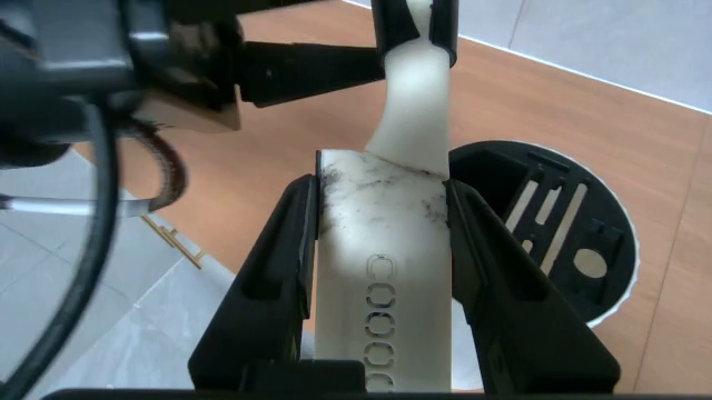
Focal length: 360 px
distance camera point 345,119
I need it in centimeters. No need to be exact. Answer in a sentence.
Point 345,119 lies at roughly 63 cm from the camera.
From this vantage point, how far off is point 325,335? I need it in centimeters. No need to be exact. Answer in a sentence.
The estimated depth of point 325,335 from the camera is 12 cm.
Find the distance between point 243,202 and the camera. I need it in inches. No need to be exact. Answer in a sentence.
Looking through the camera, point 243,202 is about 21 in away.
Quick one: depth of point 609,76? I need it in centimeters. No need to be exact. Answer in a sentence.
The camera is separated from point 609,76 by 61 cm.
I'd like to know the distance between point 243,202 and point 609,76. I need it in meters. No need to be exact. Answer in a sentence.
Measured point to point, point 243,202 and point 609,76 are 0.64 m apart.
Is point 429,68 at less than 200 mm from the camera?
yes
